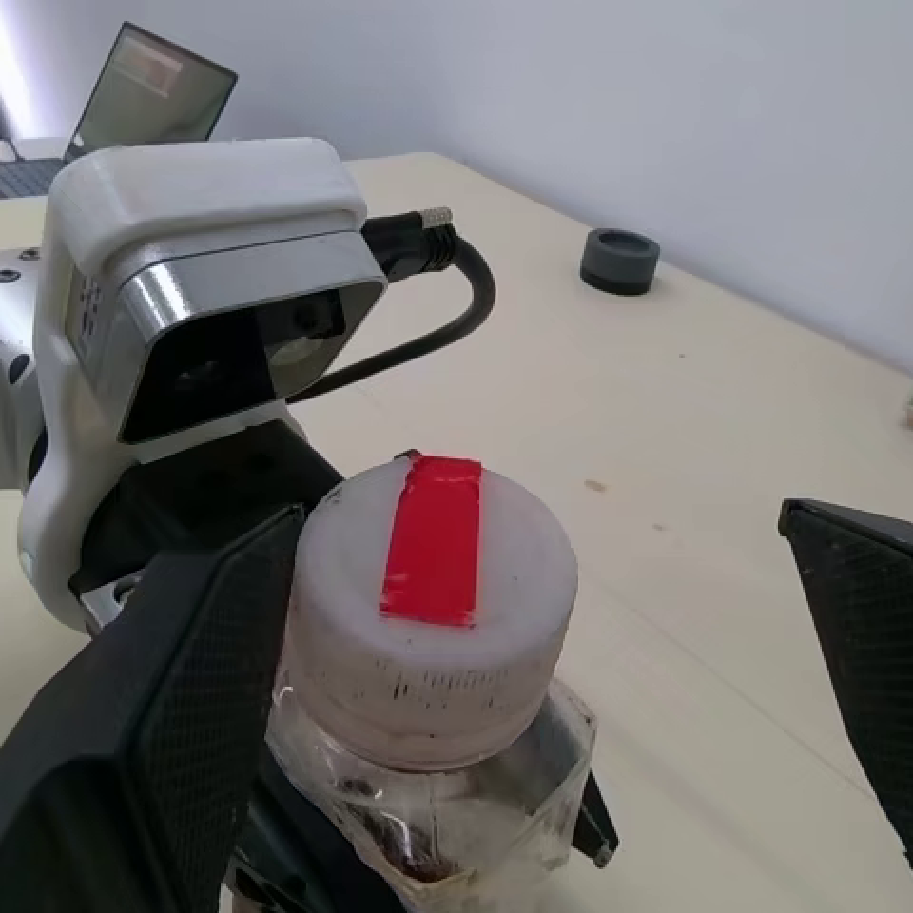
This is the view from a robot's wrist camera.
Query: Where is the bottle located with respect to the camera? Answer as x, y, z in meters, with axes x right, y down, z forward.
Result: (-0.005, 0.037, 0.098)
Query: Express the location of the red strip relative to the camera as a 3D vector in meters, with the axes being x right, y down, z forward.
Result: (-0.005, 0.011, 0.103)
